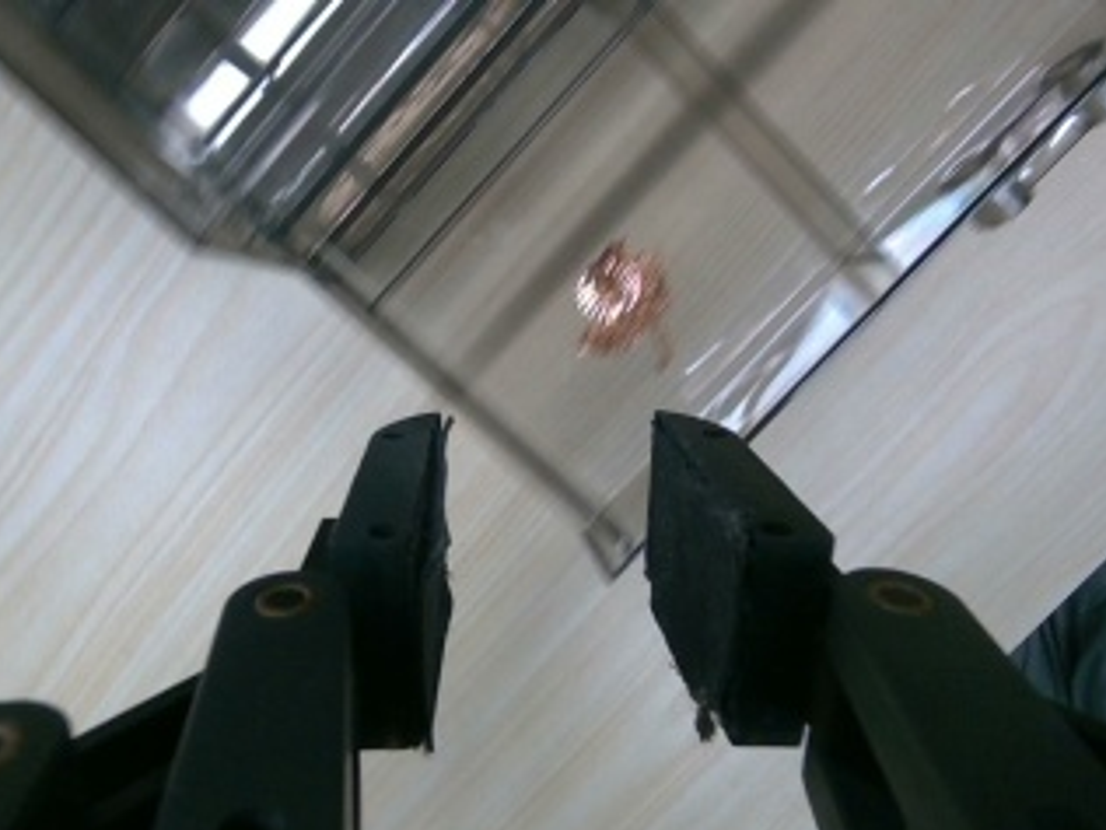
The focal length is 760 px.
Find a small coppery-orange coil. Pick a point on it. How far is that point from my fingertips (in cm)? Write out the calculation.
Where the fingertips would meet: at (559, 464), depth: about 11.2 cm
Small coppery-orange coil: at (617, 292), depth: about 22.0 cm
Forward = object depth - fingertip depth = 22.0 - 11.2 = 10.8 cm
Right of the fingertips: about 2.7 cm
Down from the fingertips: about -4.3 cm
Total distance = sqrt(forward^2 + right^2 + down^2) = sqrt(10.8^2 + 2.7^2 + (-4.3)^2) = 11.9 cm
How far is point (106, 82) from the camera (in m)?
0.118
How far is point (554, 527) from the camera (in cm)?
23.0
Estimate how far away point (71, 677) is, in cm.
23.7
